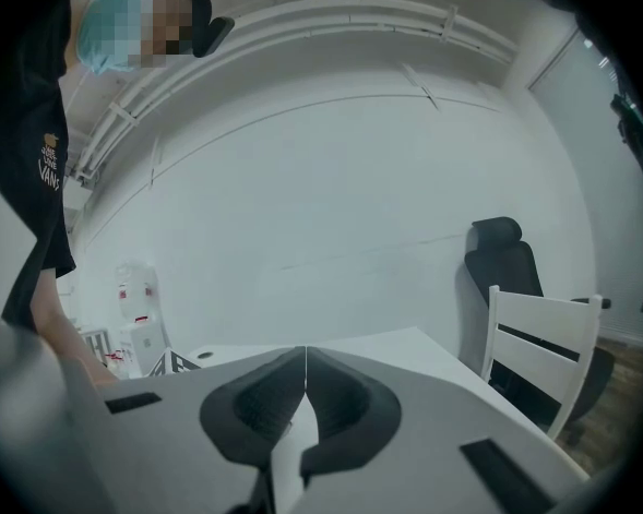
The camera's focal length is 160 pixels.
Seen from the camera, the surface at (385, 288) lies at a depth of 31.1 in.
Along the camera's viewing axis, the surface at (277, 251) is 33.6 in out.
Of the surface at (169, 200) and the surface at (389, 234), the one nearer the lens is the surface at (389, 234).
